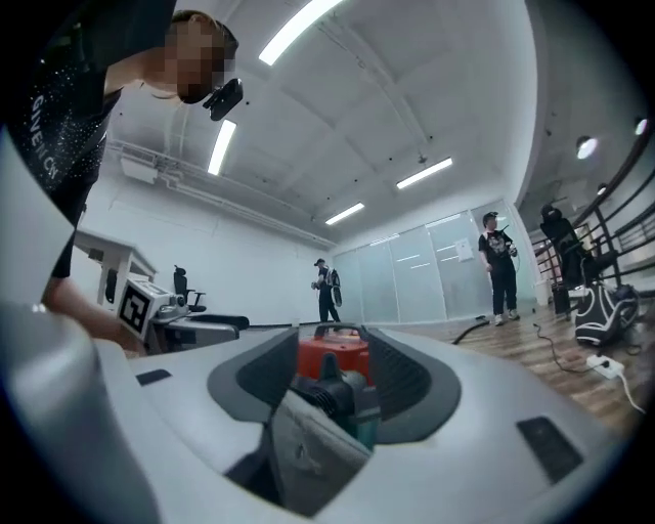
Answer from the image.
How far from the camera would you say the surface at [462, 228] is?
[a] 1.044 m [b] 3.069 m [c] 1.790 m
[b]
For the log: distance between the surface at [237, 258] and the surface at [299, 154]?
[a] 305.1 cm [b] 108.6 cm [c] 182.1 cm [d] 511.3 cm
[a]
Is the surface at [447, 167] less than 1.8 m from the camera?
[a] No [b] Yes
[a]
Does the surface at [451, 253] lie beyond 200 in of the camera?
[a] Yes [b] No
[b]
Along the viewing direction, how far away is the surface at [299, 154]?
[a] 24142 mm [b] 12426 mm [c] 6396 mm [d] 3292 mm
[d]
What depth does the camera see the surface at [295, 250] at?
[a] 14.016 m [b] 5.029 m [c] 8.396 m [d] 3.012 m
[b]
